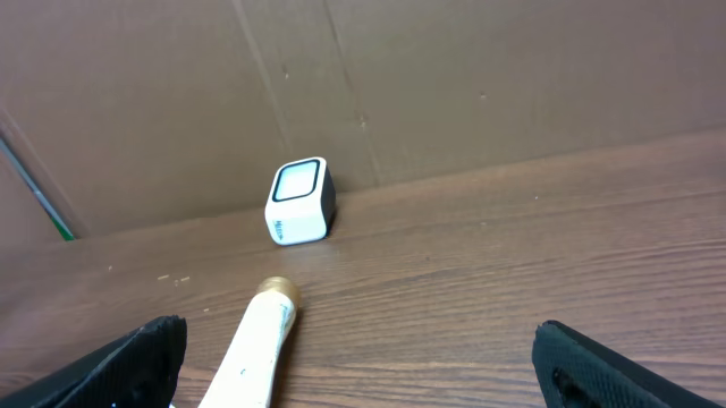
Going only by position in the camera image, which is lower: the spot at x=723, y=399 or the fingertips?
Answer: The spot at x=723, y=399 is lower in the camera image.
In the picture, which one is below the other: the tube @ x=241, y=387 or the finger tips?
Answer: In the picture, the tube @ x=241, y=387 is below the finger tips.
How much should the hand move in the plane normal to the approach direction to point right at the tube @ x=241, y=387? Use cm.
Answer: You'd move 9.5 cm left and 18.2 cm down.
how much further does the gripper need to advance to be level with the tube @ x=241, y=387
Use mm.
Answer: Close to 130 mm.
